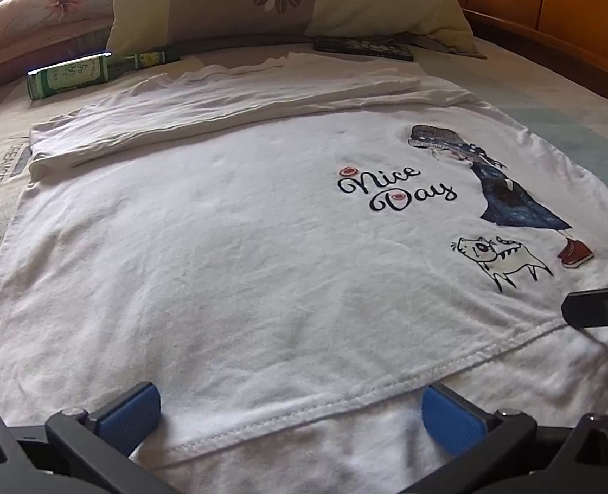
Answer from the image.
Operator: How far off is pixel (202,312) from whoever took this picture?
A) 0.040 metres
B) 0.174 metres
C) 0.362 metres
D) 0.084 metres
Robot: B)
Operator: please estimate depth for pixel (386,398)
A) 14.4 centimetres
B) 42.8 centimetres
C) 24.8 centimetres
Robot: A)
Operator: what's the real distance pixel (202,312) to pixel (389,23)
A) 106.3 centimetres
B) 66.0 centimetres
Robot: B)
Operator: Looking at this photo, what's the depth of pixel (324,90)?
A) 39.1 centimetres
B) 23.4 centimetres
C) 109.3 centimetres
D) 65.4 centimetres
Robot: A)
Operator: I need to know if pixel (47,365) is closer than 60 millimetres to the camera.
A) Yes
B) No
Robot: B)
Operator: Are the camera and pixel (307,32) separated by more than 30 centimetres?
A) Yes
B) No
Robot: A)
